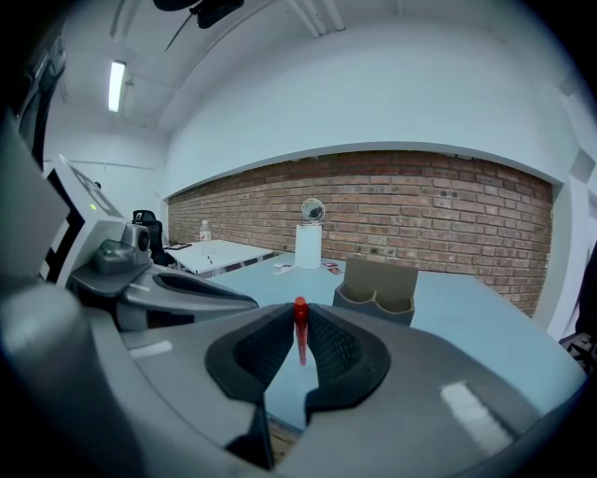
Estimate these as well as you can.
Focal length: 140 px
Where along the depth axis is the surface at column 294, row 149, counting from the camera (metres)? Roughly 0.771 metres.
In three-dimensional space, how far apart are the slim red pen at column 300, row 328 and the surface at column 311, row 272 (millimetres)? That's roughly 540 millimetres.
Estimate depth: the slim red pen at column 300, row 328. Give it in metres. Approximately 0.103 metres.
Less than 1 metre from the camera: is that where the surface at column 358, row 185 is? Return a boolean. True
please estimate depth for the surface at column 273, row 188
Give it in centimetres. Its depth is about 101.8 centimetres.
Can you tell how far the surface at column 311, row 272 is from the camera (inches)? Estimated at 24.9 inches.
